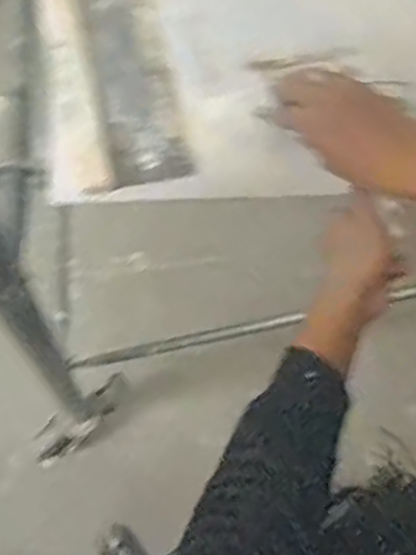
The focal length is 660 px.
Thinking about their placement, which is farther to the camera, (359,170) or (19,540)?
(19,540)

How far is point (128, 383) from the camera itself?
1.485m

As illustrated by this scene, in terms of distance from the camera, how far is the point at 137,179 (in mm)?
621

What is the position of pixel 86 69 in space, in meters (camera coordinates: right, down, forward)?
(-0.122, -0.208, 0.638)

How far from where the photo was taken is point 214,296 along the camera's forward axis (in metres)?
1.660

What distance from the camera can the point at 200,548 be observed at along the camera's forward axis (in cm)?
46.8

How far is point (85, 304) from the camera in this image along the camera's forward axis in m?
1.447

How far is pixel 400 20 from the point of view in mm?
718

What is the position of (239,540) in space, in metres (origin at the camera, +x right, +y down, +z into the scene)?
(0.020, 0.171, 0.477)

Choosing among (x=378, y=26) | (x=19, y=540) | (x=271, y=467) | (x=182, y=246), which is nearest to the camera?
(x=271, y=467)

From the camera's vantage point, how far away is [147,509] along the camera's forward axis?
1460 millimetres

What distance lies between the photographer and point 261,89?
67.9 centimetres

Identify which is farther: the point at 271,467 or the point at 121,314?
the point at 121,314

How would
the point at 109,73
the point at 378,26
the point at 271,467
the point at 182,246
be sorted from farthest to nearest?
the point at 182,246 > the point at 378,26 > the point at 109,73 > the point at 271,467

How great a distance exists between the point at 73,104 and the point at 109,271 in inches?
35.25

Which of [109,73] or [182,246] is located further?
[182,246]

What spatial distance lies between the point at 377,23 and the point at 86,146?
14.11 inches

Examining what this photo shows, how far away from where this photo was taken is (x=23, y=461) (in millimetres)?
1498

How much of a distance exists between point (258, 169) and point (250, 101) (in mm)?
77

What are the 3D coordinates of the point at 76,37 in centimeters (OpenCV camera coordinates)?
(-13.5, -24.6, 64.7)

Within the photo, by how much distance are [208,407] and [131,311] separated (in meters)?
0.268

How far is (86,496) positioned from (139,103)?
3.460 ft

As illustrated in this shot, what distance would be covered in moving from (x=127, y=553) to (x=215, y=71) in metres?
1.022
